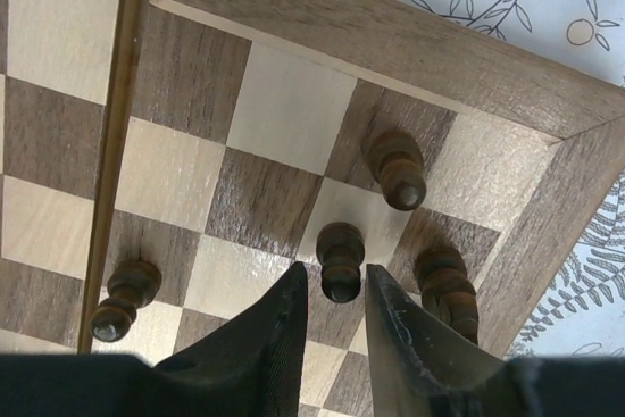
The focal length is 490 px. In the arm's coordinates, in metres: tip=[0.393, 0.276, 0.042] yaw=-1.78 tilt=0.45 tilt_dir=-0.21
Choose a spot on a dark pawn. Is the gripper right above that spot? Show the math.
Dark pawn: at (340, 248)
Where the gripper would land: (337, 275)
Gap right in the image ≈ 0.001 m
Gap up in the image ≈ 0.008 m
Image right, in the arm's axes = (cos(yaw), sin(yaw)) = (cos(-1.78), sin(-1.78)) = (-0.208, -0.978)
Image up, in the arm's axes = (-sin(yaw), cos(yaw)) = (0.978, -0.208)
Move = gap right × image right + gap up × image up = 0.001 × (-0.208, -0.978) + 0.008 × (0.978, -0.208) = (0.008, -0.003) m
Goal = tip + move = (0.393, 0.276) + (0.008, -0.003) = (0.401, 0.273) m
Length of the move = √(0.008² + (-0.003)²) = 0.009 m
Lined up (within 0.02 m)? 0.009 < 0.02, so yes
